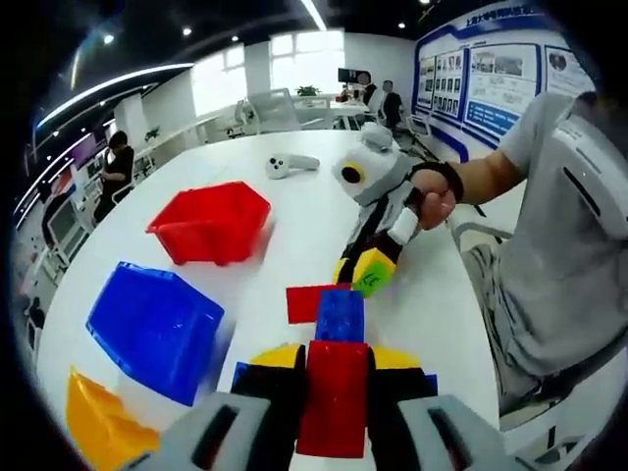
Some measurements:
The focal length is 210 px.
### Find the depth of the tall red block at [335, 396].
8.3 centimetres

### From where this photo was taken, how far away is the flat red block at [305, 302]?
17.5 centimetres

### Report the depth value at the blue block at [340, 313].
13.8 centimetres

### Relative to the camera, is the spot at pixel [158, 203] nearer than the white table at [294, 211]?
no

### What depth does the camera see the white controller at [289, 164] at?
45.6 centimetres

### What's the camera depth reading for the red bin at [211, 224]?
21.8 centimetres

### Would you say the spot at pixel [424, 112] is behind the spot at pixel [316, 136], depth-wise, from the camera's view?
yes

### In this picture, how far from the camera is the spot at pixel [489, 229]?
45.3 centimetres

